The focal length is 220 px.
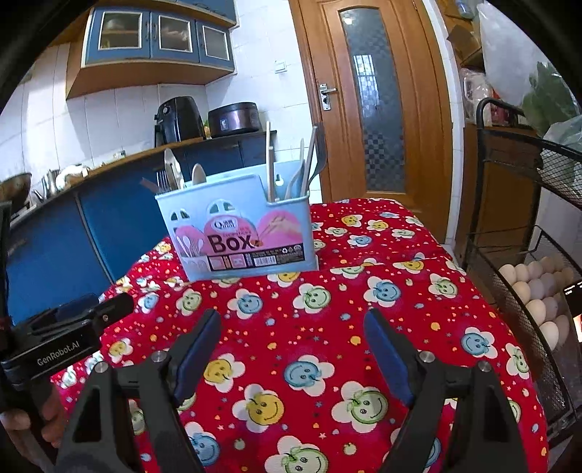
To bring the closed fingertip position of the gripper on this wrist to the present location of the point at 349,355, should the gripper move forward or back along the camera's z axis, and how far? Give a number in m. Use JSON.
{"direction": "forward", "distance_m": 0.035}

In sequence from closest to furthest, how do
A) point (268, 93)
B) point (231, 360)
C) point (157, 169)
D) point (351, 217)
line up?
point (231, 360) → point (351, 217) → point (157, 169) → point (268, 93)

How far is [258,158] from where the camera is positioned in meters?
1.245

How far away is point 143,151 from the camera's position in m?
0.563

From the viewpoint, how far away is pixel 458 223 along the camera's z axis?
104.9cm

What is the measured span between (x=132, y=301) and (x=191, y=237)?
4.85 inches

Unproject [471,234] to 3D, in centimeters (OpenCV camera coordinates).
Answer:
(36.0, -3.6, 34.1)

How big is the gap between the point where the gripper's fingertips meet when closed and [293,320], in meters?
0.089

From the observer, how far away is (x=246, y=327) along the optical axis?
21.3cm

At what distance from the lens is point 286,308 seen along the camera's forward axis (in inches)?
8.97

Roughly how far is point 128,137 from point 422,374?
4.680ft

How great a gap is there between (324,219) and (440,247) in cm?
22.5

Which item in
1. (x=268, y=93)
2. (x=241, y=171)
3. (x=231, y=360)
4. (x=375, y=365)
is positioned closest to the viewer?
(x=375, y=365)

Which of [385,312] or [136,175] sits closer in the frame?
[385,312]

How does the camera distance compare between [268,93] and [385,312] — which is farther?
[268,93]

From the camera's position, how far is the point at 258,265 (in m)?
0.273

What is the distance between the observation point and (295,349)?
18.1cm

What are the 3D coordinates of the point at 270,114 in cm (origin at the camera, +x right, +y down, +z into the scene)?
(-14.2, -93.5, 129.3)

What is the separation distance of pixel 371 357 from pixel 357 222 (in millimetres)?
283

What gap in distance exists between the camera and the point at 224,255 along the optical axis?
0.268 m

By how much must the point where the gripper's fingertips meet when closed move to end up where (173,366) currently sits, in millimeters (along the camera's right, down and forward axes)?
(-44, 5, -63)

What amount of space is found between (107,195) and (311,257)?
2.082 feet

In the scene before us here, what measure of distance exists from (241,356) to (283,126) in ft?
4.806

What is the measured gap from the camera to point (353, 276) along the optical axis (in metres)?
0.240

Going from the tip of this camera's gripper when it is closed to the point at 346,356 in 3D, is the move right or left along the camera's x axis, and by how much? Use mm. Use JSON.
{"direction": "right", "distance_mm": 43}

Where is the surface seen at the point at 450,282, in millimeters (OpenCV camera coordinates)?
(184, 35, 210)

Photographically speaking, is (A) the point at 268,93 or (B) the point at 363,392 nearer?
(B) the point at 363,392
